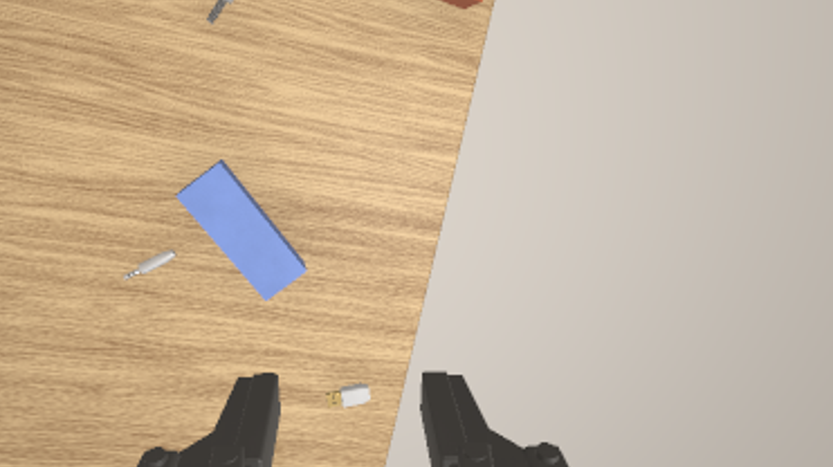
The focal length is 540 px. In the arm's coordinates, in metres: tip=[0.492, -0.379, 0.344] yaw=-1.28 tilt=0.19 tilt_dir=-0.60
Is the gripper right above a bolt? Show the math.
Bolt: pixel (221, 5)
Spot straight below the gripper: (292, 202)
Gap right in the image ≈ -0.041 m
Gap up in the image ≈ 0.132 m
Image right, in the arm's axes = (cos(yaw), sin(yaw)) = (cos(-1.28), sin(-1.28)) = (0.287, -0.958)
Image up, in the arm's axes = (-sin(yaw), cos(yaw)) = (0.958, 0.287)
Move = gap right · image right + gap up · image up = -0.041 · (0.287, -0.958) + 0.132 · (0.958, 0.287) = (0.115, 0.077) m
Goal = tip + move = (0.492, -0.379) + (0.115, 0.077) = (0.607, -0.302) m
Distance to move = √(0.115² + 0.077²) = 0.138 m
Lined up (within 0.02 m)? 0.138 ≥ 0.02, so no
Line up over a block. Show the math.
Block: pixel (241, 230)
Spot straight below the gripper: (292, 202)
Gap right in the image ≈ -0.038 m
Gap up in the image ≈ -0.014 m
Image right, in the arm's axes = (cos(yaw), sin(yaw)) = (cos(-1.28), sin(-1.28)) = (0.287, -0.958)
Image up, in the arm's axes = (-sin(yaw), cos(yaw)) = (0.958, 0.287)
Move = gap right · image right + gap up · image up = -0.038 · (0.287, -0.958) + (-0.014) · (0.958, 0.287) = (-0.024, 0.032) m
Goal = tip + move = (0.492, -0.379) + (-0.024, 0.032) = (0.468, -0.347) m
Distance to move = √((-0.024)² + 0.032²) = 0.040 m
Lined up already (within 0.02 m)? 0.040 ≥ 0.02, so no
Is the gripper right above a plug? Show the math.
Plug: pixel (151, 263)
Spot straight below the gripper: (292, 202)
Gap right in the image ≈ -0.104 m
Gap up in the image ≈ -0.039 m
Image right, in the arm's axes = (cos(yaw), sin(yaw)) = (cos(-1.28), sin(-1.28)) = (0.287, -0.958)
Image up, in the arm's axes = (-sin(yaw), cos(yaw)) = (0.958, 0.287)
Move = gap right · image right + gap up · image up = -0.104 · (0.287, -0.958) + (-0.039) · (0.958, 0.287) = (-0.067, 0.088) m
Goal = tip + move = (0.492, -0.379) + (-0.067, 0.088) = (0.425, -0.291) m
Distance to move = √((-0.067)² + 0.088²) = 0.111 m
Lined up (within 0.02 m)? 0.111 ≥ 0.02, so no
